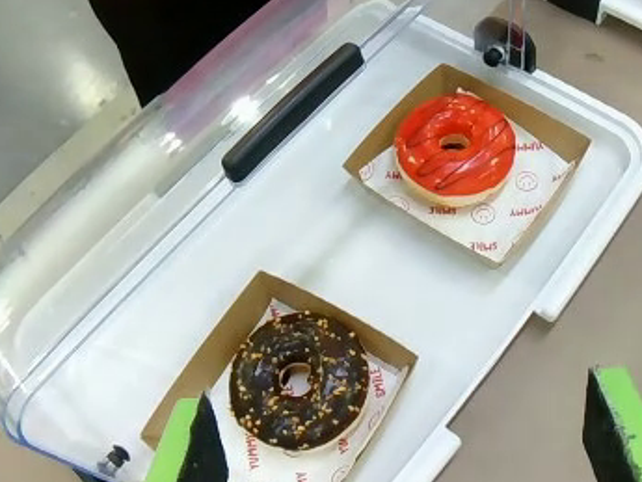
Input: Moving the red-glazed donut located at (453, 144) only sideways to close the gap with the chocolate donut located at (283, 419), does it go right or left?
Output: left
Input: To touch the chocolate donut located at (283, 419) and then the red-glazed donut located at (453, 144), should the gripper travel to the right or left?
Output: right
